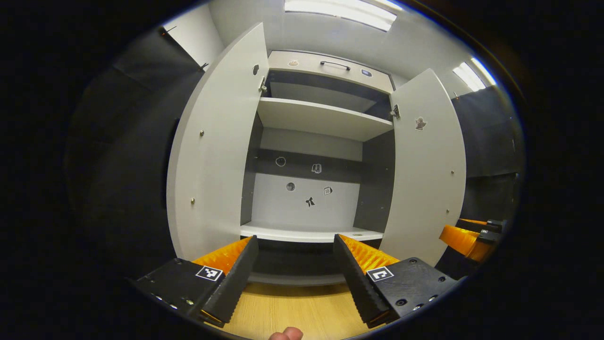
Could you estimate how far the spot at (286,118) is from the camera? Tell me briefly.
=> Roughly 505 mm.
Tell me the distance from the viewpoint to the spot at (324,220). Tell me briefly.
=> Roughly 681 mm.
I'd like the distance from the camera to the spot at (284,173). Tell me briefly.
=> It's roughly 657 mm from the lens.
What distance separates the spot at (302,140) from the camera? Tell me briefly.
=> I'd estimate 659 mm.
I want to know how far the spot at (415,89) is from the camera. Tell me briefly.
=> Maybe 280 mm.
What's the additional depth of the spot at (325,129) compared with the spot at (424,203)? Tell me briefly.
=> Around 299 mm, I think.
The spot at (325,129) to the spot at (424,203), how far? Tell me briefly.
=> Looks like 453 mm.
